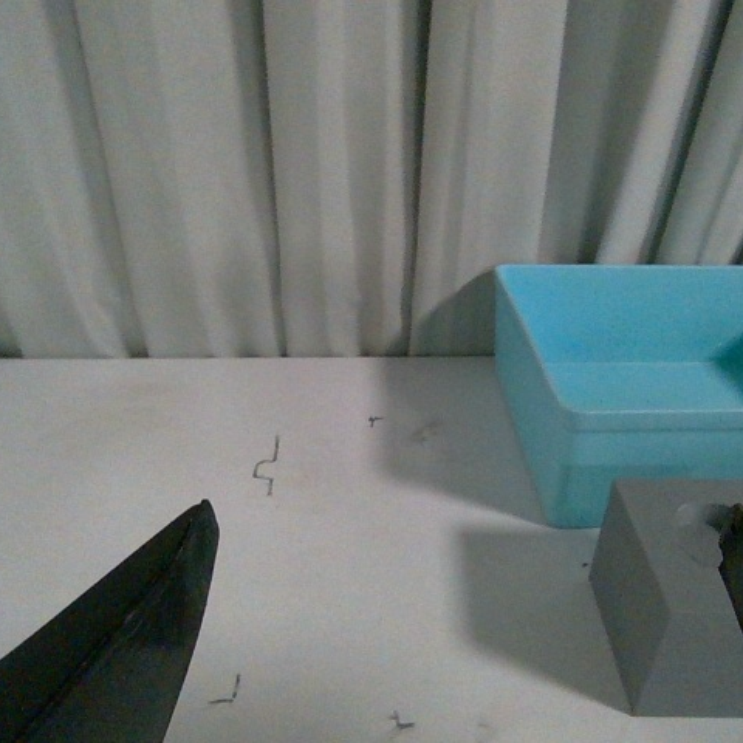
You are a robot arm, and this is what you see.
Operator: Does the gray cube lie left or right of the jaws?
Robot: right
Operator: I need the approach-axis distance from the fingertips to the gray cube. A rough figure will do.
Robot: 10cm
